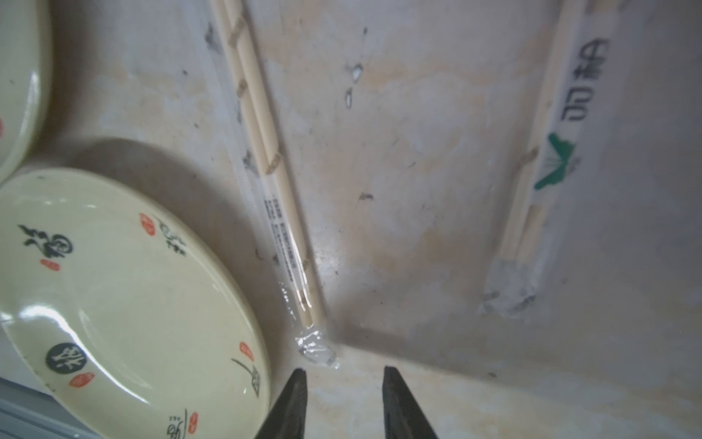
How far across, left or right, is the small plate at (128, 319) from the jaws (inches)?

left by 4.4 inches

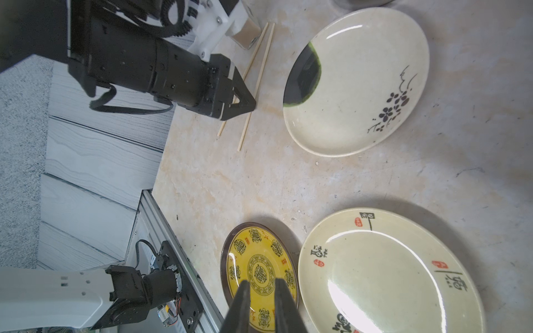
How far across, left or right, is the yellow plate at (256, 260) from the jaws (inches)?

left by 0.5 inches

